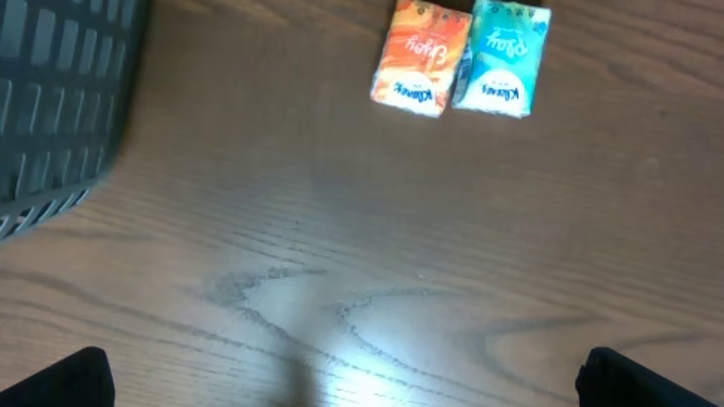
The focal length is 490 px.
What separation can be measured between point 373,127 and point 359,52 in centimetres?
5.7

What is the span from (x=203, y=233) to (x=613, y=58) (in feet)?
1.127

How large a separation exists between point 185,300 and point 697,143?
0.422 meters

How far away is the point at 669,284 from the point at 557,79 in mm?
185

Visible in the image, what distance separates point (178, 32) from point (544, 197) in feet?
1.022

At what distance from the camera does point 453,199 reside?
38.3cm

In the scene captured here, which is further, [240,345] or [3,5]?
[240,345]

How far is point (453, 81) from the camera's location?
354mm

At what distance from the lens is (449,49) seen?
33.8 centimetres

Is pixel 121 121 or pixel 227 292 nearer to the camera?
pixel 121 121

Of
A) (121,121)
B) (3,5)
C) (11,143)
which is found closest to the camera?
(3,5)

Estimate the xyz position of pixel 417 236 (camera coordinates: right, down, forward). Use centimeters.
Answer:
(4.4, 2.6, 38.7)

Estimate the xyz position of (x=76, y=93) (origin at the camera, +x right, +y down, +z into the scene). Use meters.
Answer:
(-0.167, -0.065, 0.274)

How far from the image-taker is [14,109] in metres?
0.218

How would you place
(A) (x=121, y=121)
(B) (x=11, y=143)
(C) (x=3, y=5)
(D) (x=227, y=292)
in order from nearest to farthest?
1. (C) (x=3, y=5)
2. (B) (x=11, y=143)
3. (A) (x=121, y=121)
4. (D) (x=227, y=292)

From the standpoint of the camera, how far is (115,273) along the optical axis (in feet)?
1.288

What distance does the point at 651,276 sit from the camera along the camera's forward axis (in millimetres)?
391

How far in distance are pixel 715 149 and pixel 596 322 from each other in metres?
0.160

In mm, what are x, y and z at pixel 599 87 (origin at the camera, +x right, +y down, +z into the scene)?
(178, -88, 372)

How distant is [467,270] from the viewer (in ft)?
1.282

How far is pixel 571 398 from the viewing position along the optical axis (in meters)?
0.404

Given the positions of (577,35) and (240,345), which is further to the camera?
(240,345)

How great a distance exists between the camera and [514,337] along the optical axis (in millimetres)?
398
